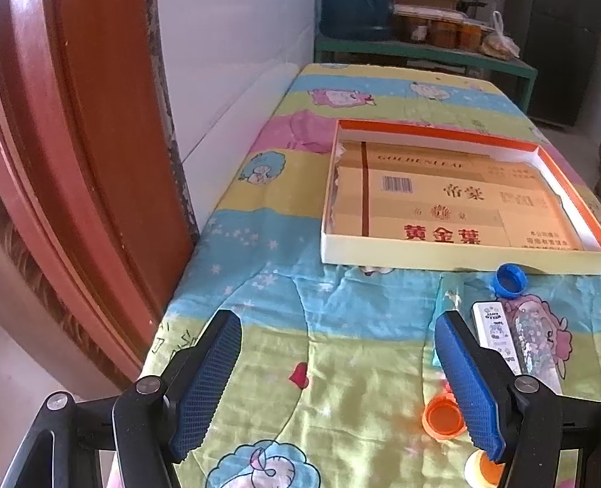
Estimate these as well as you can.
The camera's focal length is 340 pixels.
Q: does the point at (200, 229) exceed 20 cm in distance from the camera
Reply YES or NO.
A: YES
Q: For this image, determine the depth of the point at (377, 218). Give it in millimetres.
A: 324 mm
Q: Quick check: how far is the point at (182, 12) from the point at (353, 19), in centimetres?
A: 97.8 cm
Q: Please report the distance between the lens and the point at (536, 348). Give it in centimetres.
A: 19.6 cm
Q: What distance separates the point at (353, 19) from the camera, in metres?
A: 0.964 m
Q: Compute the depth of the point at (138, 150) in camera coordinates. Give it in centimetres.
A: 20.9 cm
